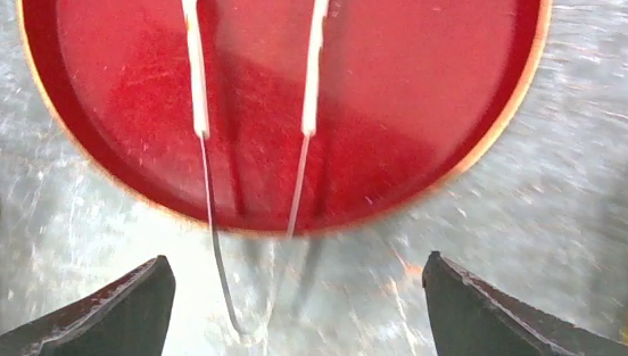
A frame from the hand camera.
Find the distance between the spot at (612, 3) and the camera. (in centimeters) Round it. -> 31 cm.
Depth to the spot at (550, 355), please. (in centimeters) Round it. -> 8 cm.
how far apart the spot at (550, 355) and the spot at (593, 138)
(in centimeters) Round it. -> 26 cm.
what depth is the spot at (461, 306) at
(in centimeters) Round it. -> 12 cm.
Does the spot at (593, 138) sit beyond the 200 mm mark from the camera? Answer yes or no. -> Yes.
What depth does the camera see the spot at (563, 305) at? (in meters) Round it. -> 0.28 m.
